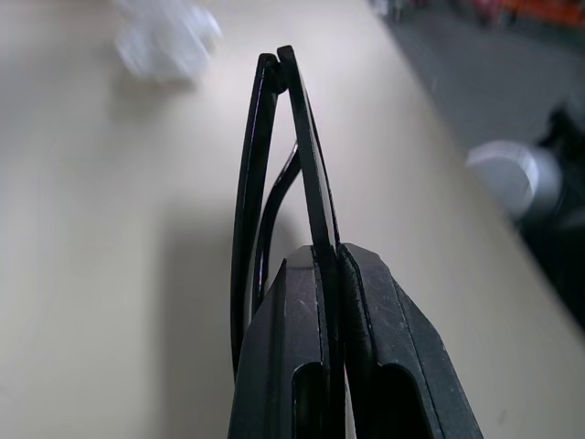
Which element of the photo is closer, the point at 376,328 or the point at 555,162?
the point at 376,328

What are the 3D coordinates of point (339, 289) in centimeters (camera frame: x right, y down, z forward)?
(1.0, 1.5, 8.0)

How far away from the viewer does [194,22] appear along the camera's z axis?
0.734 ft

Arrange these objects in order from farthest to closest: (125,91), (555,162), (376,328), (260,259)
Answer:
(555,162), (125,91), (260,259), (376,328)

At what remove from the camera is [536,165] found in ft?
1.127

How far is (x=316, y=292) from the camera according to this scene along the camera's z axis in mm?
73

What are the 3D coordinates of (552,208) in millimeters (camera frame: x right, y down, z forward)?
(242, -12, 330)

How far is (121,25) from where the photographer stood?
8.72 inches

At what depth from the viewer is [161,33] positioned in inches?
8.61

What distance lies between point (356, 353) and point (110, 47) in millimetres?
228

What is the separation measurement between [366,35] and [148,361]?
26.3 centimetres

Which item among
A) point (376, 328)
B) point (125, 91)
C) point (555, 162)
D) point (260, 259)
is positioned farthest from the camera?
point (555, 162)

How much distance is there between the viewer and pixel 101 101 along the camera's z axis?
0.621ft

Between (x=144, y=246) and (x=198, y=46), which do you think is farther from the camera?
(x=198, y=46)

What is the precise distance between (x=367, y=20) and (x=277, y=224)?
0.214 meters

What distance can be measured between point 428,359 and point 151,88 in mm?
198

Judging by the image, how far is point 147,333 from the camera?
128mm

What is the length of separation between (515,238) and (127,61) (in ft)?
0.781

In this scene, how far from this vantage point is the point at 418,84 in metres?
0.248

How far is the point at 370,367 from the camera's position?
60 mm

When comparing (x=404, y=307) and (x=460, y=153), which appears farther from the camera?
(x=460, y=153)

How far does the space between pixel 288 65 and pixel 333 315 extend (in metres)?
0.078

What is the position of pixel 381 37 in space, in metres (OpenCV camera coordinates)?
(0.068, -0.142, 0.274)
